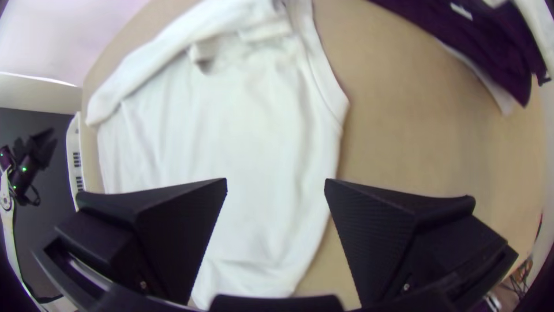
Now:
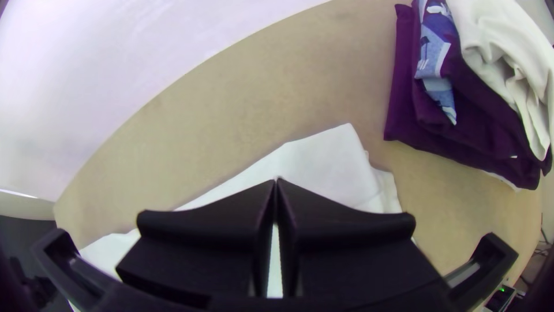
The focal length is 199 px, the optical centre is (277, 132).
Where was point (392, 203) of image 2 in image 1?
[307, 21]
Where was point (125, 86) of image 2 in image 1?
out of view
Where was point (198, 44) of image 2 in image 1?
out of view
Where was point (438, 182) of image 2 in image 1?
[366, 22]
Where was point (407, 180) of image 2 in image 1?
[328, 11]
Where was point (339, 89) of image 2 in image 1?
out of view
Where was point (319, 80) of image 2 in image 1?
out of view
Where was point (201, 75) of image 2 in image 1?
out of view
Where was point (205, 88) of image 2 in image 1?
out of view
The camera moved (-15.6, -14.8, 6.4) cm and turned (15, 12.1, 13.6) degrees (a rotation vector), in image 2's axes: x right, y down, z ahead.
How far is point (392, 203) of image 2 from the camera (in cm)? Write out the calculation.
Same point in image 1: (307, 21)
Lens distortion: too large to triangulate
Depth by eye ≈ 17.4 cm
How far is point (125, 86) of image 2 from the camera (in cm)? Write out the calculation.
Same point in image 1: out of view, so can't triangulate
Depth by eye ≈ 29.9 cm
